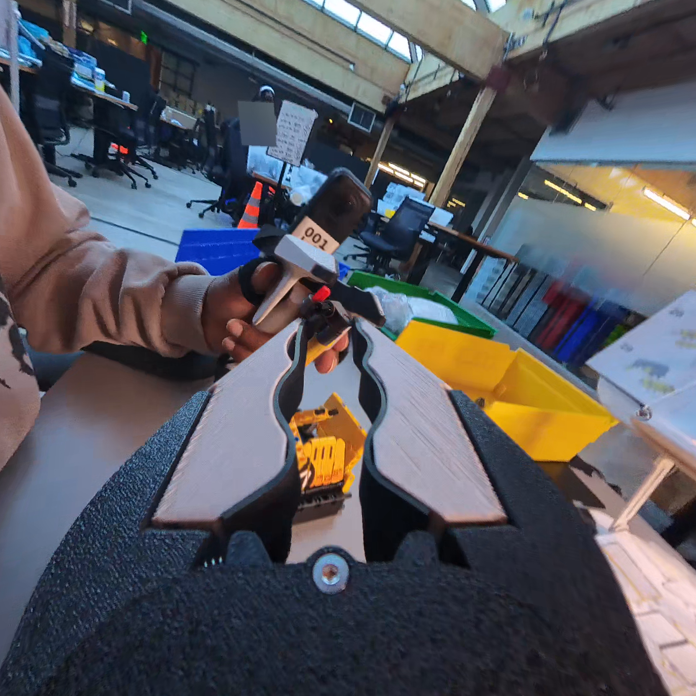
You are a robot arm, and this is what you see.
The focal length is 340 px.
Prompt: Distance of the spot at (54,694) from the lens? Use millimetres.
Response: ~38 mm

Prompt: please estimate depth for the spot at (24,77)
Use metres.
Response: ~2.416 m

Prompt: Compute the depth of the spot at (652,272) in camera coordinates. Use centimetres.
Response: ~377.9 cm

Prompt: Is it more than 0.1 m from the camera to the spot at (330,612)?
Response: no

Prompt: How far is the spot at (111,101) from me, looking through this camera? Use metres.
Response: ~3.442 m

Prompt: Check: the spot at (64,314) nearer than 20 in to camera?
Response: yes

